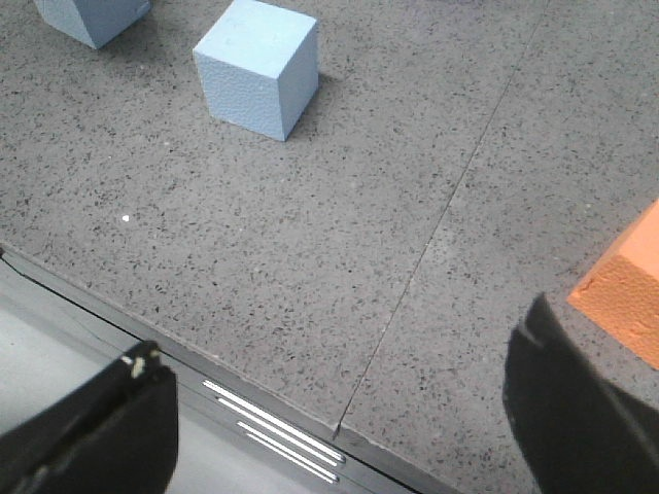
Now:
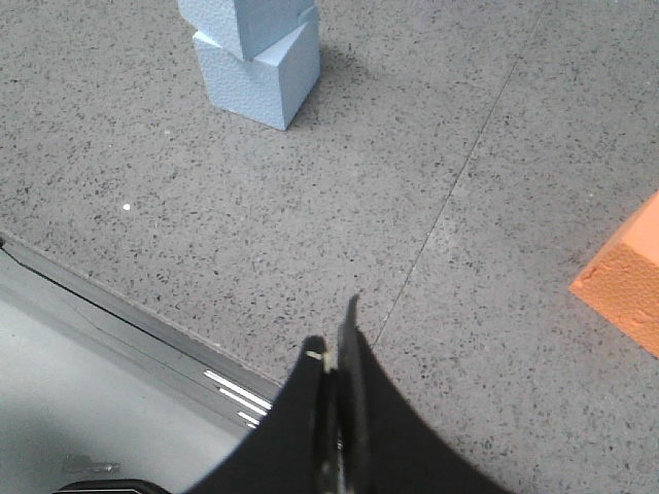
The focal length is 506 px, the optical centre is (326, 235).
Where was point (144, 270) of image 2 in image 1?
[143, 281]
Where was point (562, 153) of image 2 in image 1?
[559, 164]
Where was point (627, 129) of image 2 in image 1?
[624, 140]
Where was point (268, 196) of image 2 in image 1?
[266, 207]
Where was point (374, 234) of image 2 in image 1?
[372, 244]
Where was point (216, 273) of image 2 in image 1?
[215, 284]
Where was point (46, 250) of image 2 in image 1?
[46, 261]
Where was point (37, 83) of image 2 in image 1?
[38, 95]
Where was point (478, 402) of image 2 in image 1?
[476, 414]
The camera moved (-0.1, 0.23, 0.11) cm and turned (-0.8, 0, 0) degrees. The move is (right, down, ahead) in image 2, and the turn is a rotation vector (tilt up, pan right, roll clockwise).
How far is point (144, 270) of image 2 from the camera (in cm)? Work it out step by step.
Match in image 1: (143, 281)
Lens distortion: small
Corrected for the turn = (143, 281) rotated by (0.8, 0, 0) degrees = (143, 274)
Disparity in y = 274 - 270 = 4 px, too small to triangulate
Estimated depth: about 30.1 cm
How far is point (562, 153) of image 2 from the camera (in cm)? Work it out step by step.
Match in image 1: (559, 164)
Lens distortion: small
Corrected for the turn = (559, 164) rotated by (0.8, 0, 0) degrees = (559, 157)
Disparity in y = 157 - 153 = 4 px, too small to triangulate
Estimated depth: about 34.7 cm
